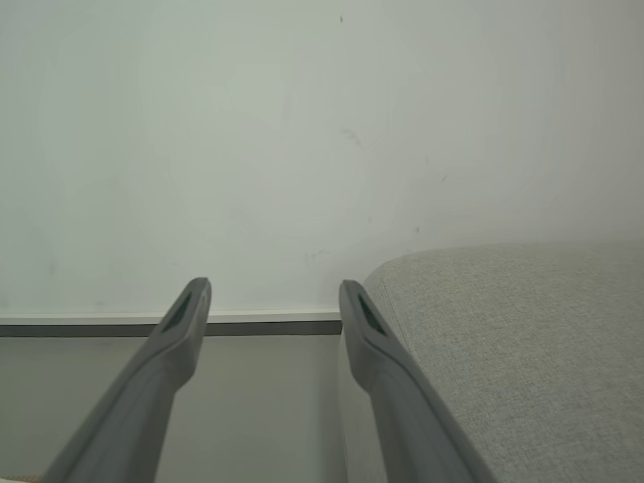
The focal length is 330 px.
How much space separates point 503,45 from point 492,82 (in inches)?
1.89

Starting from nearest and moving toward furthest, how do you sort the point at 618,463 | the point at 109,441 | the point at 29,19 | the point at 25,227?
the point at 109,441 → the point at 618,463 → the point at 29,19 → the point at 25,227

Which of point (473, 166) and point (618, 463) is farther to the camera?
point (473, 166)

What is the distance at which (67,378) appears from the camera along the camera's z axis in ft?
2.004

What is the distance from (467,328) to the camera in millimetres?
279

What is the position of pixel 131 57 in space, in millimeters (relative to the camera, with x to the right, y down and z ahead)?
(-295, -288, 486)

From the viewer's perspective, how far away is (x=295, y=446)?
51.9 centimetres

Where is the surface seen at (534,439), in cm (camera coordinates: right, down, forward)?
(12.3, 11.5, 19.3)

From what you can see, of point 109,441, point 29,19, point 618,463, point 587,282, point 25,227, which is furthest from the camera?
point 25,227

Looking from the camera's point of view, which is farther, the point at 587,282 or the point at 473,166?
the point at 473,166

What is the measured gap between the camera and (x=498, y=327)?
10.68 inches

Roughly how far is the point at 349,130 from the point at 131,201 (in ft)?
1.367

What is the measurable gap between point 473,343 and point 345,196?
38.9 cm

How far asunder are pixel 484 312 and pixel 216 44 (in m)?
0.504

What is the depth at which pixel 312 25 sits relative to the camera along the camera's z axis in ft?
1.616

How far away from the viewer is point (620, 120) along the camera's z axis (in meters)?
0.579

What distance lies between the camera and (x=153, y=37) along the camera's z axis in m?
0.478

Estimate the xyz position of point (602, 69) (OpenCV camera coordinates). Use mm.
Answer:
(419, -258, 543)

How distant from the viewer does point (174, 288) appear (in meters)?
0.675

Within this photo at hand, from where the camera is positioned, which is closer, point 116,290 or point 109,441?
point 109,441

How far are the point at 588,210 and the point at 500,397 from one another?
23.08 inches

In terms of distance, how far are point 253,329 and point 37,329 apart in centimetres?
54.6

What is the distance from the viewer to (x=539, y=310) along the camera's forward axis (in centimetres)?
28.2
